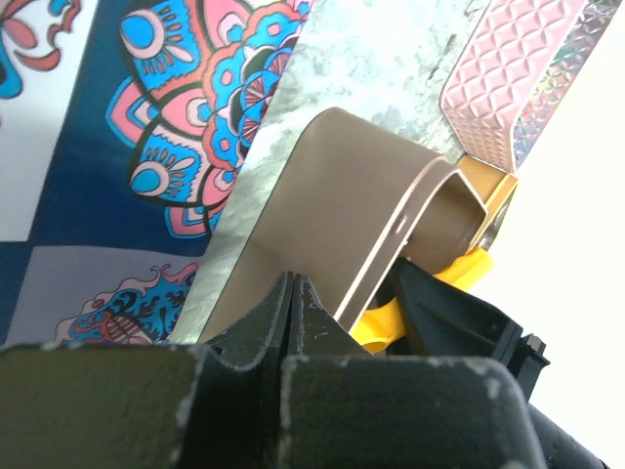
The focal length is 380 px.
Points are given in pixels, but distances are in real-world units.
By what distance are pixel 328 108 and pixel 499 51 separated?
0.142 metres

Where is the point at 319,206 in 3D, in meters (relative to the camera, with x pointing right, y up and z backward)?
(0.003, 0.012, -0.151)

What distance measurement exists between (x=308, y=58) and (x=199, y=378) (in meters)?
0.131

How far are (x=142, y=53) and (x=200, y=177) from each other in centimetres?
3.9

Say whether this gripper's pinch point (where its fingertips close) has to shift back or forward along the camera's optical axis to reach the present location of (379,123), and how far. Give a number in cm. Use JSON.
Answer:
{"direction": "forward", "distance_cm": 5.8}

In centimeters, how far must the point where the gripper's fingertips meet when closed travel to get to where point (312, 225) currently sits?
2.3

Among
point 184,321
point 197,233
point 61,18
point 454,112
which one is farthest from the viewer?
point 454,112

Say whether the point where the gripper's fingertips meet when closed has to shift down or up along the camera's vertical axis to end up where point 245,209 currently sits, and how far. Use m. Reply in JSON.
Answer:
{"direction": "up", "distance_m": 0.029}

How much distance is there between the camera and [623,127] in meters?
0.693

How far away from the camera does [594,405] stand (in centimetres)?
70.0

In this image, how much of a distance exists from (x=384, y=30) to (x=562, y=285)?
0.745 metres

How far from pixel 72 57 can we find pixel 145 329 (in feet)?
0.304

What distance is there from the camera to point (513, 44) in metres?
0.230

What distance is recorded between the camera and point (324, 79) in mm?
152

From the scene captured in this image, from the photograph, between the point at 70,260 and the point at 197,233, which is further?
the point at 197,233

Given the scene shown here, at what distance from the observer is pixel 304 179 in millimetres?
157

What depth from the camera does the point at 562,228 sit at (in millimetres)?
733

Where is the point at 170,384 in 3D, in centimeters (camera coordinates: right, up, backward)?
(-1.2, -1.2, -3.2)

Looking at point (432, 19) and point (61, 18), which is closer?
point (61, 18)

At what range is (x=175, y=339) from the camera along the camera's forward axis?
164mm

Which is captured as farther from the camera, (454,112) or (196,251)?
(454,112)

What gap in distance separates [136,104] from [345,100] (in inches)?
3.94

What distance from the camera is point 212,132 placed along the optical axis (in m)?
0.114

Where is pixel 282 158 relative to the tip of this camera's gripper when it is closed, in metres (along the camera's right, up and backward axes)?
(-0.006, 0.050, -0.009)

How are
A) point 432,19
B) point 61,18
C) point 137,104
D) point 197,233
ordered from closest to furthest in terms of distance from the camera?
point 61,18, point 137,104, point 197,233, point 432,19

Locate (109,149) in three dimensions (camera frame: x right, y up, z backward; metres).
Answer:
(-0.051, 0.022, -0.097)

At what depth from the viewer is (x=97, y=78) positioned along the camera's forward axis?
86 mm
